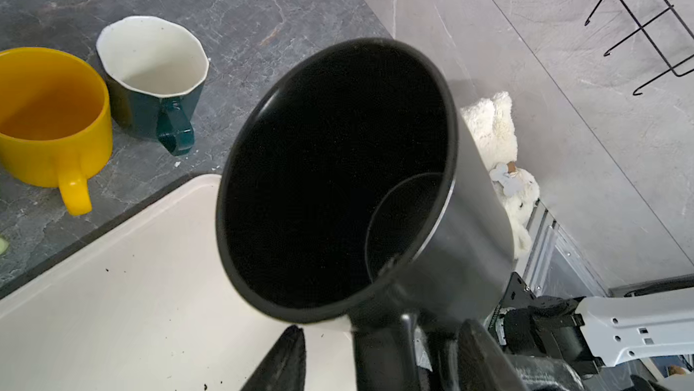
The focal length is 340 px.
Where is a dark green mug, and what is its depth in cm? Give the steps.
Position in the image: (154, 58)
Opposite edges: (137, 136), (159, 18)
Span in the image = √((159 - 137)² + (136 - 18)²) = 120 px
Physical span ≈ 11.2 cm
Depth = focal length × physical span / span in the image = 340 × 11.2 / 120 = 31.7 cm
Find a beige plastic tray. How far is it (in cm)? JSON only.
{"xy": [71, 377], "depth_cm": 27.3}
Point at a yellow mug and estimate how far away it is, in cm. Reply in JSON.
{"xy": [34, 94], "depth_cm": 29.5}
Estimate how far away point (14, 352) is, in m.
0.262
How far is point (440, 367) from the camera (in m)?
0.101
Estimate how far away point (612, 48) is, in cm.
55.9
